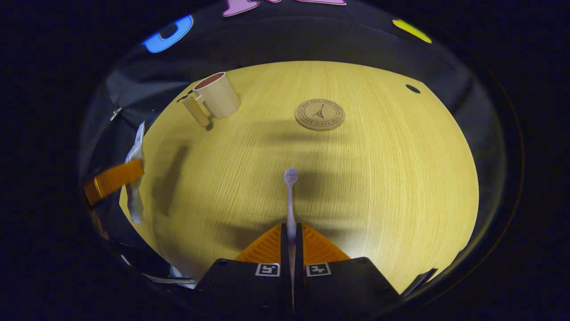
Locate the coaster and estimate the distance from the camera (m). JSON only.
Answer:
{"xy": [319, 114], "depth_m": 0.236}

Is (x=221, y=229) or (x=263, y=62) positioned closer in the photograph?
(x=221, y=229)

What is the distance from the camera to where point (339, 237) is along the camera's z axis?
146 mm

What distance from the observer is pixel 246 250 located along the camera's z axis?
0.300 ft

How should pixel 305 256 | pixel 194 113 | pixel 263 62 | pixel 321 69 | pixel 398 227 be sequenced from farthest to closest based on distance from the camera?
1. pixel 263 62
2. pixel 321 69
3. pixel 194 113
4. pixel 398 227
5. pixel 305 256

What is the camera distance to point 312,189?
0.591 feet

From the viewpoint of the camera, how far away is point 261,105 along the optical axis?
0.275 metres

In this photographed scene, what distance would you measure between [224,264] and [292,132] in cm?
21.8

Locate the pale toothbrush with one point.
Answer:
[290, 196]

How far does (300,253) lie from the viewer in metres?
0.087

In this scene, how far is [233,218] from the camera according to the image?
0.176m

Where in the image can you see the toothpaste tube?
[135,199]

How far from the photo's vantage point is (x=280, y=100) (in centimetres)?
27.5

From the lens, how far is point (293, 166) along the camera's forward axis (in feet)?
0.653

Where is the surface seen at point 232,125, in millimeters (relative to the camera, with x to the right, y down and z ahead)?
(-106, -86, 260)

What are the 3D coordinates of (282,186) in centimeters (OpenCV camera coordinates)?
(-0.4, 3.3, 18.8)

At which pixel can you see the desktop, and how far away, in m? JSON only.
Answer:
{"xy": [378, 178], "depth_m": 0.171}

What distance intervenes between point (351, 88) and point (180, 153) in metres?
0.430

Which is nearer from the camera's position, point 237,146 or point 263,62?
point 237,146

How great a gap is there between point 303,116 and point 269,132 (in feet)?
0.225

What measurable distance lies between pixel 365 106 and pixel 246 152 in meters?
0.256

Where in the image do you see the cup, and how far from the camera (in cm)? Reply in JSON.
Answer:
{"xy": [216, 96], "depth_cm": 21.7}
